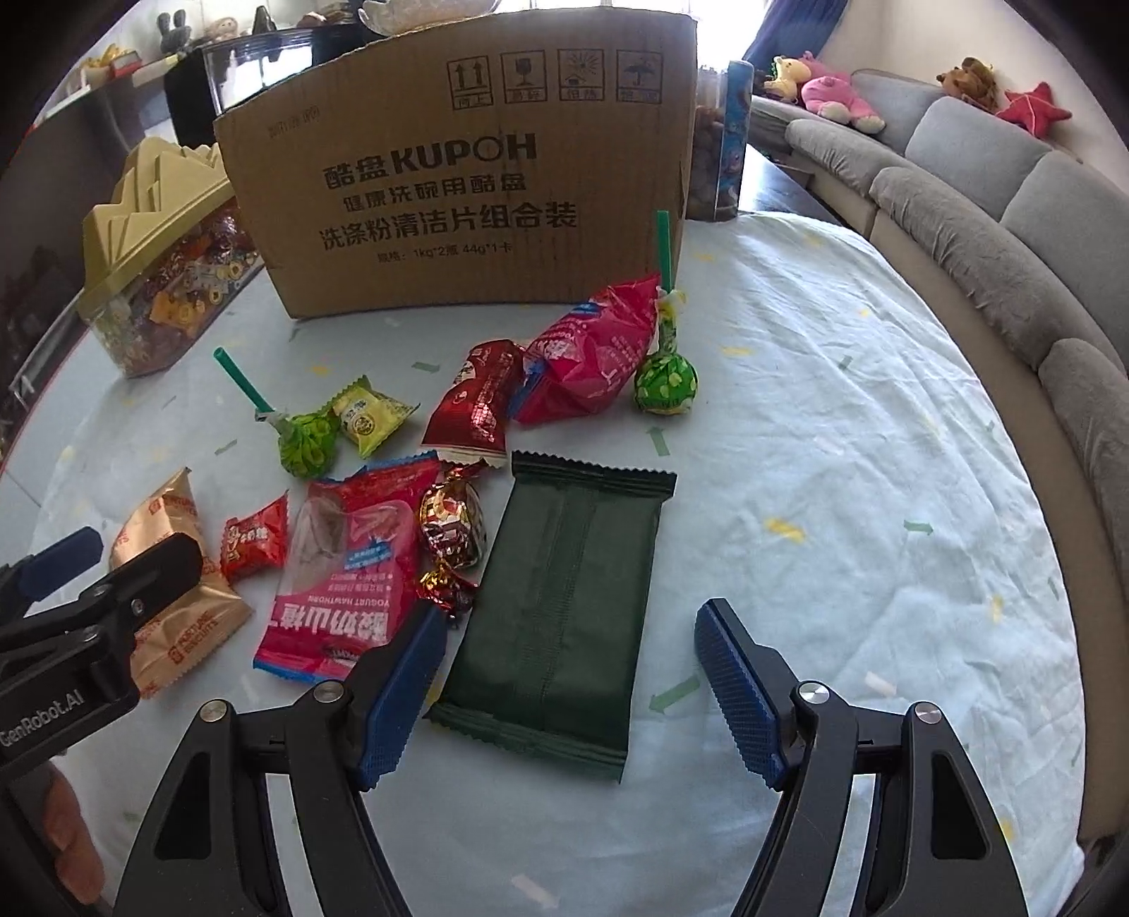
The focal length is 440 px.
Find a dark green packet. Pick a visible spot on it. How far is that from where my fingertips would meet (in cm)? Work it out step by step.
Where the fingertips would meet: pixel (574, 605), depth ≈ 12.9 cm
Dark green packet: pixel (542, 673), depth ≈ 10.5 cm
Forward = object depth − fingertip depth = 10.5 − 12.9 = -2.4 cm
Right of the fingertips ≈ -0.8 cm
Down from the fingertips ≈ 1.2 cm
Straight-line distance = √(forward² + right² + down²) = √((-2.4)² + (-0.8)² + 1.2²) = 2.8 cm
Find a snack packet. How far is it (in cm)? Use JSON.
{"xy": [578, 364], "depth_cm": 13.5}
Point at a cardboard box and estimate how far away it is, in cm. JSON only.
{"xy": [503, 157], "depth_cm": 14.0}
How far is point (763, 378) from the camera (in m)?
0.176
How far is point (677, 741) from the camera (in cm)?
10.0
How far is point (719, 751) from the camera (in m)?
0.097
